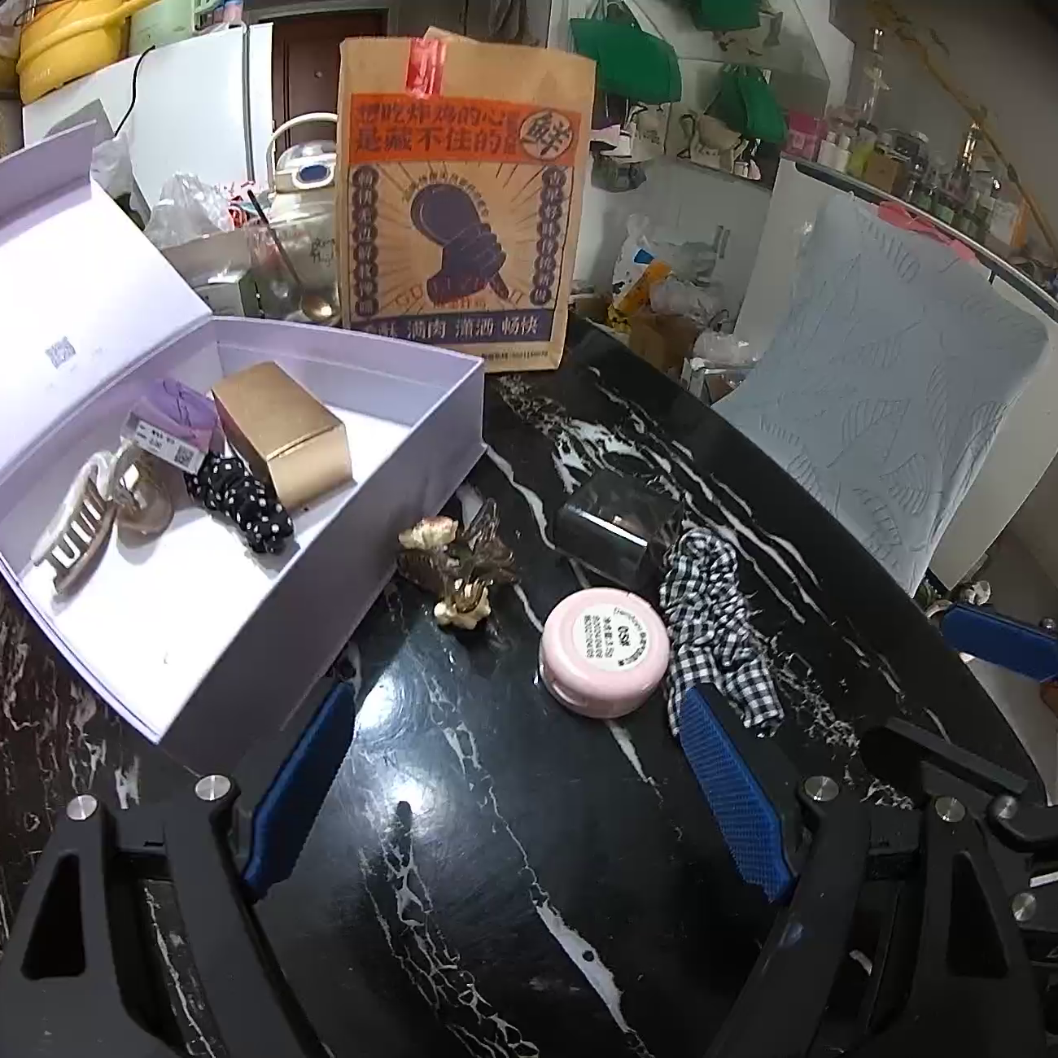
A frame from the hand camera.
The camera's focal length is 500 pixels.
Question: Would a person carrying the round pink compact over to the black polka-dot scrunchie have to move it toward the right or the left side of the photo?
Answer: Left

Question: width of the round pink compact less than 9 cm? Yes or no?
Answer: Yes

Question: Determine whether the round pink compact is down or up from the black polka-dot scrunchie in the image.
Answer: Down

